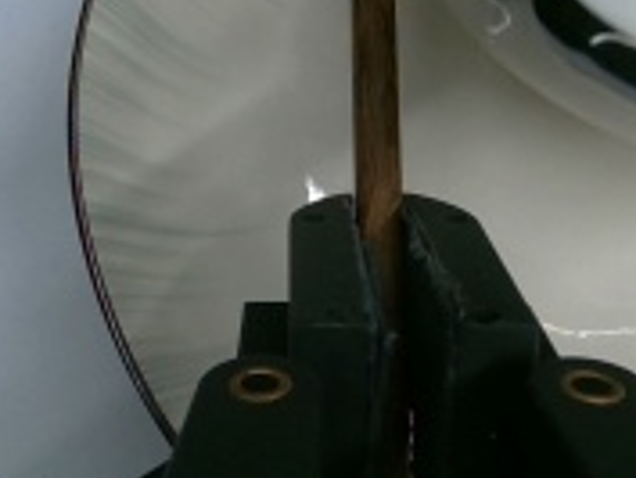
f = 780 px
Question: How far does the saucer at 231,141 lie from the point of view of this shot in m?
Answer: 0.132 m from the camera.

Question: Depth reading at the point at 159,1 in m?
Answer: Estimated at 0.127 m.

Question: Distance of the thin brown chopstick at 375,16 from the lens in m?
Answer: Maybe 0.105 m.

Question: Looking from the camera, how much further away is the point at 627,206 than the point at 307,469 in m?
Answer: My estimate is 0.077 m.

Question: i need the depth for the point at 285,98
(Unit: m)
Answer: I'd say 0.139 m.

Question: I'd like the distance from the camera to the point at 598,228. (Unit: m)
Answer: Roughly 0.134 m.

